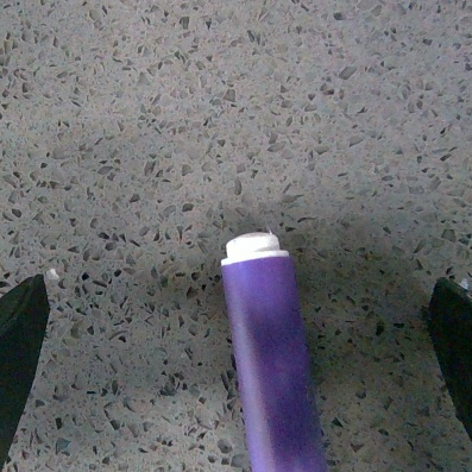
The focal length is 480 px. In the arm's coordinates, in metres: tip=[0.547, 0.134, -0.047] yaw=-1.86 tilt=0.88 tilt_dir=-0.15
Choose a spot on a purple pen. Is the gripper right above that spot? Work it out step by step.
Purple pen: pixel (282, 428)
Going straight down, the gripper lands at: (230, 297)
Error right in the image ≈ 0.010 m
Error up in the image ≈ -0.026 m
Image right, in the arm's axes = (cos(yaw), sin(yaw)) = (cos(-1.86), sin(-1.86)) = (-0.285, -0.958)
Image up, in the arm's axes = (-sin(yaw), cos(yaw)) = (0.958, -0.285)
Move = error right · image right + error up · image up = 0.010 · (-0.285, -0.958) + (-0.026) · (0.958, -0.285) = (-0.028, -0.002) m
Target = tip + move = (0.547, 0.134) + (-0.028, -0.002) = (0.519, 0.132) m
Distance to move = √((-0.028)² + (-0.002)²) = 0.028 m
Lined up (within 0.02 m)? 0.028 ≥ 0.02, so no
